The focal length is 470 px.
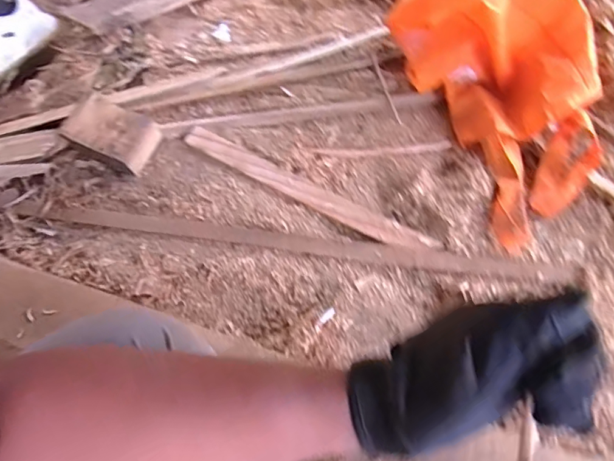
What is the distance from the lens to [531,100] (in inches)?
28.37

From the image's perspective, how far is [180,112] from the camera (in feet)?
2.592

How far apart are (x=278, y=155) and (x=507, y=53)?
384 mm

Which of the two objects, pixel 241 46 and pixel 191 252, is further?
pixel 241 46

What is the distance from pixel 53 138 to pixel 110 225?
17.8 cm

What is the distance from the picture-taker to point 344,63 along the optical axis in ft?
2.688

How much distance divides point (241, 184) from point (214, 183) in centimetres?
4.2

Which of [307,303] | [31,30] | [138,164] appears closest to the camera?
[307,303]

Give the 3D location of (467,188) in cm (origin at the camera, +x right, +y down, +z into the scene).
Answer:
(23.9, -6.3, 69.5)

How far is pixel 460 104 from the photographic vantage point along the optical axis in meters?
0.762

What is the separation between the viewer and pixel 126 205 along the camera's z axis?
2.259 feet

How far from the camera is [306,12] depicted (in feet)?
2.889

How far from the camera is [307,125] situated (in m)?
0.775

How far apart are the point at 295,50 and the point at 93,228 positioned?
464 mm

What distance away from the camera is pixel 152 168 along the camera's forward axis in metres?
0.739

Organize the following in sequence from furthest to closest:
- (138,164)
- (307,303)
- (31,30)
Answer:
(31,30)
(138,164)
(307,303)

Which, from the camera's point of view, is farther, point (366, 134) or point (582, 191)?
point (366, 134)

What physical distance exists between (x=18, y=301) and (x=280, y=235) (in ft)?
1.106

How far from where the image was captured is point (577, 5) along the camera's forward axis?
2.195ft

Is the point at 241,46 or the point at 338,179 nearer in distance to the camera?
the point at 338,179

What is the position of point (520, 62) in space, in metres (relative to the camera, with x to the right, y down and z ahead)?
(0.329, -0.258, 0.720)

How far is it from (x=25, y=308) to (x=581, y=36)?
83.2cm

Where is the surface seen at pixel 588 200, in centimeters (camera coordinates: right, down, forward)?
(41.3, -4.4, 68.4)
